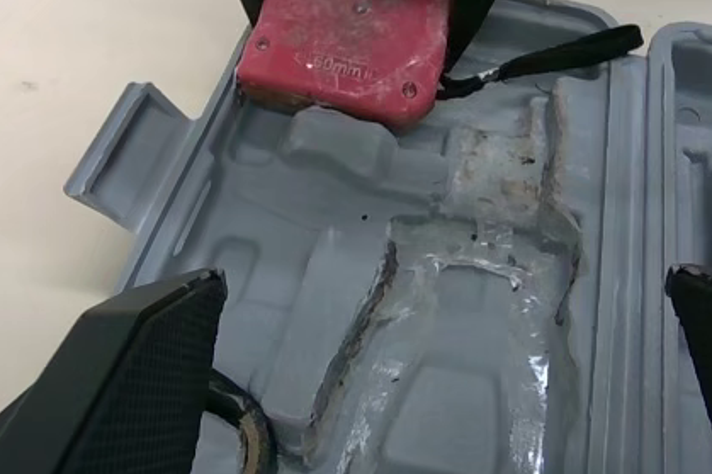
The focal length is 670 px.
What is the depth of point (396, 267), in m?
0.18
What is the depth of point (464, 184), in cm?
19.7
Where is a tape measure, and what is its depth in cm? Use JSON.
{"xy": [350, 26], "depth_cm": 19.8}
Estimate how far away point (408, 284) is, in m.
0.18
